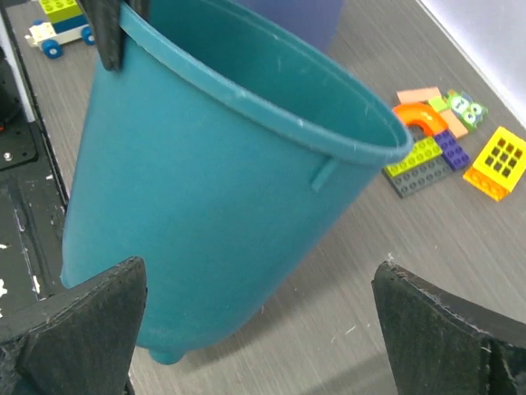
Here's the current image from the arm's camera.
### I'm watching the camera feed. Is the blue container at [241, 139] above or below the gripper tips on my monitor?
The blue container at [241, 139] appears above the gripper tips in the picture.

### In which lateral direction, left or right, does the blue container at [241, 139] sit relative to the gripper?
Looks like left.

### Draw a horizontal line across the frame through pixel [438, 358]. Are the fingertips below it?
No.

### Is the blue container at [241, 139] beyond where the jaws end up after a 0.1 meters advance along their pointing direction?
No.

